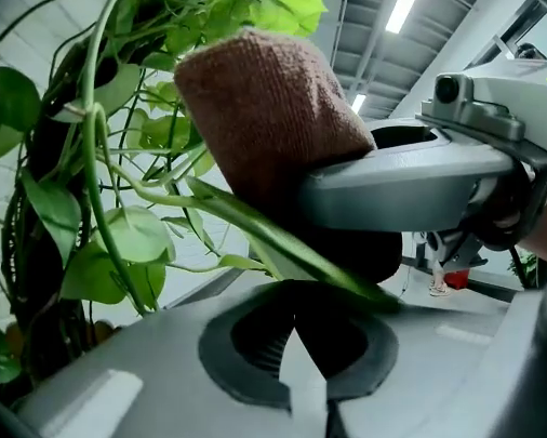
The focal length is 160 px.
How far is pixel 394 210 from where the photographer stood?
2.45 inches

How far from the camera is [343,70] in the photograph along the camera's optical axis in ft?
7.03

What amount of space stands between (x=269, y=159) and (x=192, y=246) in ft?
3.32

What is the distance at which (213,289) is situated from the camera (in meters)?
1.14

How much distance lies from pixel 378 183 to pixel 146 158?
76.3cm

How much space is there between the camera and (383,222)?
2.64 inches

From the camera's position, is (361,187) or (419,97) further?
(419,97)

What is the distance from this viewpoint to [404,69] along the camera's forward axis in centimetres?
166.5

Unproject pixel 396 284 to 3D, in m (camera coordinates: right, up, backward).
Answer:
(1.434, -0.834, -1.584)

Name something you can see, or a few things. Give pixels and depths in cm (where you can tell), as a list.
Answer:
- long narrow leaf (275, 237)
- cloth (267, 113): 4.9 cm

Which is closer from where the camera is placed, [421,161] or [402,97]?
[421,161]

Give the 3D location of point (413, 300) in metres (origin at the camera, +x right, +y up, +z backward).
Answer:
(1.301, -0.824, -1.163)

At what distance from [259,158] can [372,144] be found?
63mm

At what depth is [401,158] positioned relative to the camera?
5.7cm

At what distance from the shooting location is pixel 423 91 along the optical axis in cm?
167.4

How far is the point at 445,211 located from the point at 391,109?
4.56m

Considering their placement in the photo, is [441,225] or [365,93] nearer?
[441,225]

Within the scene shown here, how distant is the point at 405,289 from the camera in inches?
55.99
